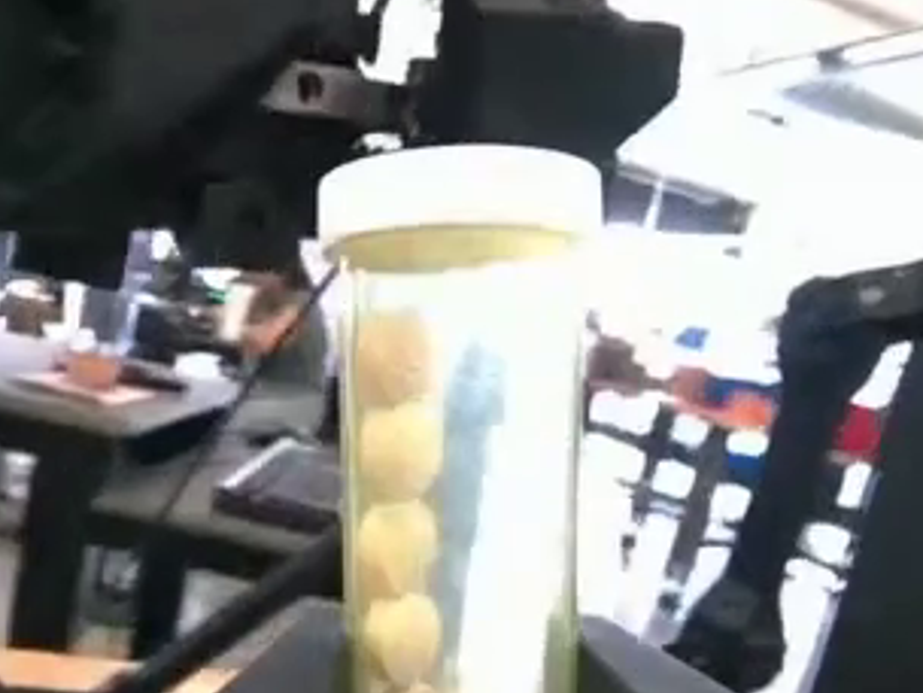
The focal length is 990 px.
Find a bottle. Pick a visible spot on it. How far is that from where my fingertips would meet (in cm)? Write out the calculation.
Where the fingertips would meet: pixel (445, 667), depth ~ 11.0 cm
Bottle: pixel (456, 223), depth ~ 8.5 cm
Forward = object depth - fingertip depth = 8.5 - 11.0 = -2.5 cm
Right of the fingertips ~ -0.1 cm
Down from the fingertips ~ -4.3 cm
Straight-line distance = sqrt(forward**2 + right**2 + down**2) = sqrt((-2.5)**2 + (-0.1)**2 + (-4.3)**2) = 5.0 cm
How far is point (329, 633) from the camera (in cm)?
9.7
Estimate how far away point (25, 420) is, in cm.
101.4
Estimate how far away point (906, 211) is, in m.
4.792
